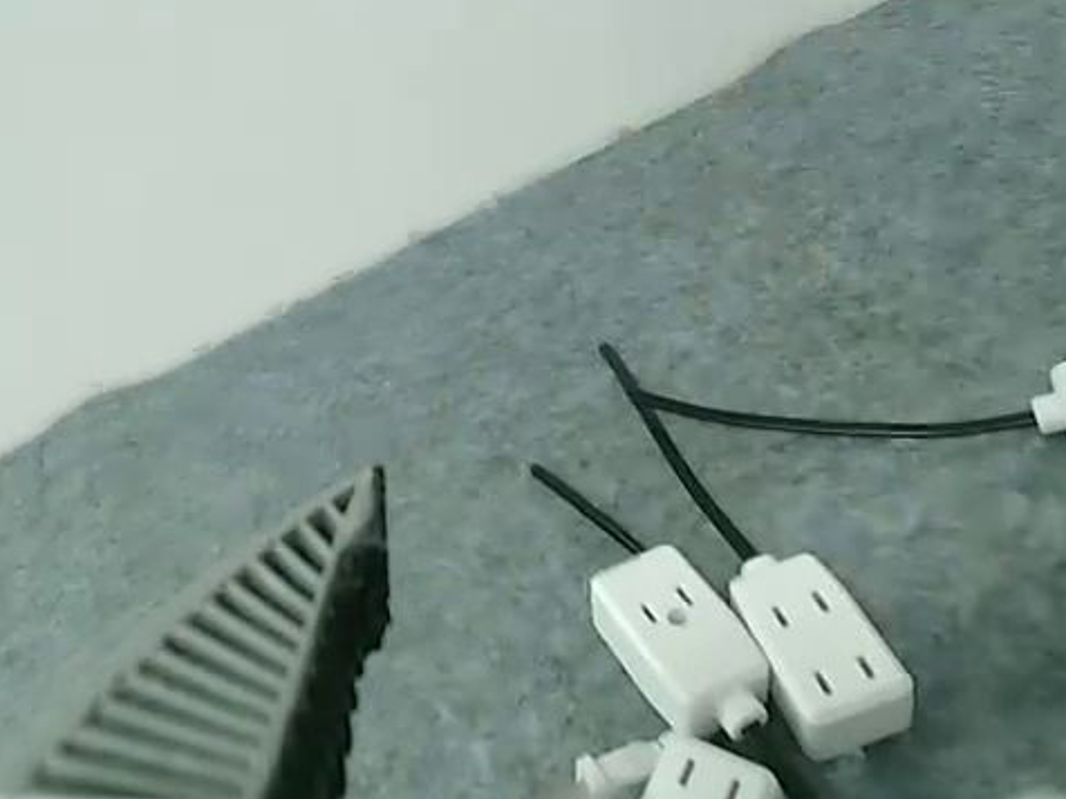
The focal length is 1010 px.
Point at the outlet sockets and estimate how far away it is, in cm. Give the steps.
Position in the image: (677, 634)
Opposite edges: (621, 561), (721, 699)
Apparent size = sqrt((721 - 621)^2 + (699 - 561)^2) = 170 px
True size ≈ 4.7 cm
Distance from the camera = focal length * true size / apparent size = 1010 * 4.7 / 170 = 27.9 cm
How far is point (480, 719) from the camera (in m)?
0.298
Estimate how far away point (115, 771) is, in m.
0.077
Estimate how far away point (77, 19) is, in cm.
41.9
